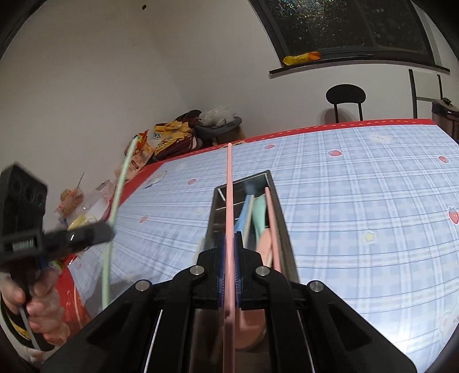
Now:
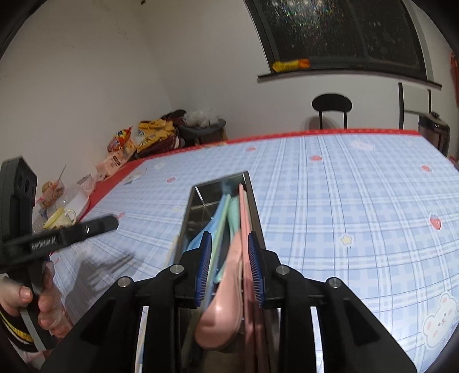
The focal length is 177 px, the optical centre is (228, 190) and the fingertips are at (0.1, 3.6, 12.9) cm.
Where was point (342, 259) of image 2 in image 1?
[365, 256]
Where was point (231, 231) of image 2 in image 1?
[257, 232]
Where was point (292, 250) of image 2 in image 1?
[317, 248]
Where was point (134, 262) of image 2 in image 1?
[159, 266]
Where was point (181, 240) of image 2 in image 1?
[207, 243]
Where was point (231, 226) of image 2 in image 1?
[256, 226]
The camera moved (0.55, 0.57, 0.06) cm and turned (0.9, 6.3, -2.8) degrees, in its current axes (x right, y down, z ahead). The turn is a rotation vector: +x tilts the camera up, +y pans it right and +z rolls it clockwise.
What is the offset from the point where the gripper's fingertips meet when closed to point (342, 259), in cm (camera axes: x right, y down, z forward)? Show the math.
Match in image 1: (365, 256)
Lens distortion: too large to triangulate
Depth by eye ≈ 15.1 cm
Right of the camera ≈ 12.3 cm
Down from the camera ≈ 7.4 cm
Offset = (right, down, depth) - fingertips = (12.3, 7.4, 15.1) - (0.1, 3.6, 12.9) = (12.2, 3.8, 2.2) cm
Would the fingertips close on that exact spot? no
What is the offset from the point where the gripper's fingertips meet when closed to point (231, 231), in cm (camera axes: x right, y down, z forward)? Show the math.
Match in image 1: (257, 232)
Lens distortion: small
Without the rotation = (257, 232) rotated by (-0.9, -6.3, 2.8) degrees = (235, 235)
Parallax in x = 235 - 231 = 4 px, too small to triangulate
Depth by eye ≈ 21.8 cm
Right of the camera ≈ 0.4 cm
Down from the camera ≈ 5.2 cm
Offset = (right, down, depth) - fingertips = (0.4, 5.2, 21.8) - (0.1, 3.6, 12.9) = (0.3, 1.6, 8.9) cm
Would the fingertips close on that exact spot? no
